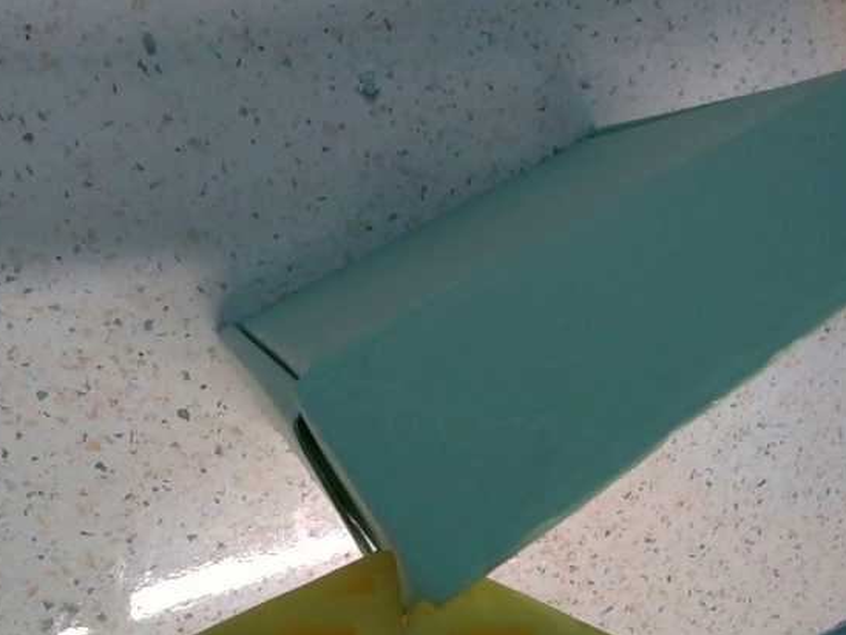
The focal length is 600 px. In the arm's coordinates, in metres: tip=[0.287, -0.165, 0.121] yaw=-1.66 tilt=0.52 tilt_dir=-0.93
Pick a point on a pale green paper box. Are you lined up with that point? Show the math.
Pale green paper box: pixel (567, 322)
Spot straight below the gripper: (274, 431)
Offset right in the image ≈ 0.025 m
Offset up in the image ≈ 0.041 m
Image right, in the arm's axes = (cos(yaw), sin(yaw)) = (cos(-1.66), sin(-1.66)) = (-0.089, -0.996)
Image up, in the arm's axes = (-sin(yaw), cos(yaw)) = (0.996, -0.089)
Move = offset right × image right + offset up × image up = 0.025 × (-0.089, -0.996) + 0.041 × (0.996, -0.089) = (0.039, -0.029) m
New position = tip + move = (0.287, -0.165) + (0.039, -0.029) = (0.326, -0.194) m
Length of the move = √(0.039² + (-0.029)²) = 0.049 m
Lined up (within 0.02 m)? 0.049 ≥ 0.02, so no
